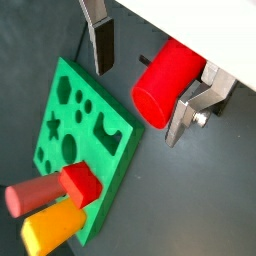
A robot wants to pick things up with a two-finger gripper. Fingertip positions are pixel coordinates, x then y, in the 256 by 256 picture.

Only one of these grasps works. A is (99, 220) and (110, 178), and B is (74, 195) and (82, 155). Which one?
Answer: B

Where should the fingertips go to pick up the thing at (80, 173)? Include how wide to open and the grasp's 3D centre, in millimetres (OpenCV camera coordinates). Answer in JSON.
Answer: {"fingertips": [[70, 162], [96, 207]], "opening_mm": 89, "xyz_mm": [-81, 78, 300]}

